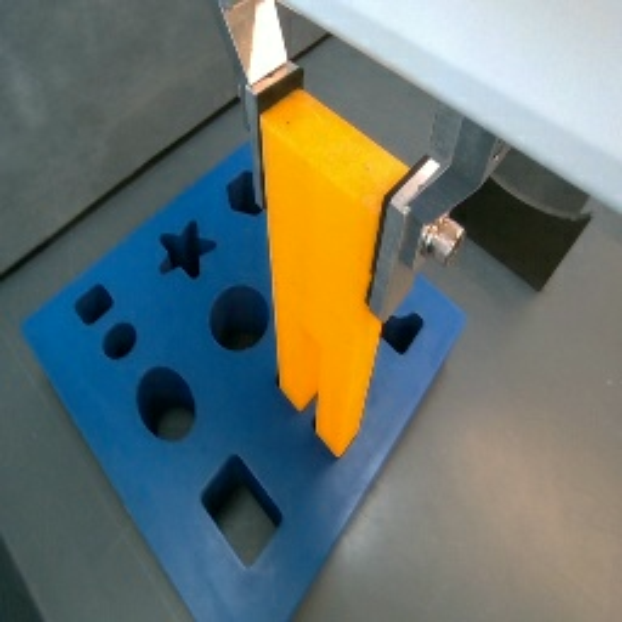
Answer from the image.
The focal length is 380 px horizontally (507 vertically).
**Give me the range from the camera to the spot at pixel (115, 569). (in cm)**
24.4

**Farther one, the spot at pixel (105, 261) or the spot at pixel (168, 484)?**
spot at pixel (105, 261)

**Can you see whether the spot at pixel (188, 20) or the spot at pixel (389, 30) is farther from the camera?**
spot at pixel (188, 20)

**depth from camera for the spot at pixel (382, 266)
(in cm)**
11.8

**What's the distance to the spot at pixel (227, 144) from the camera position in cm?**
42.9

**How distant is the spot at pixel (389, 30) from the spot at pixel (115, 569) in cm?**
27.5

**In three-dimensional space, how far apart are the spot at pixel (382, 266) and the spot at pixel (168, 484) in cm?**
16.9

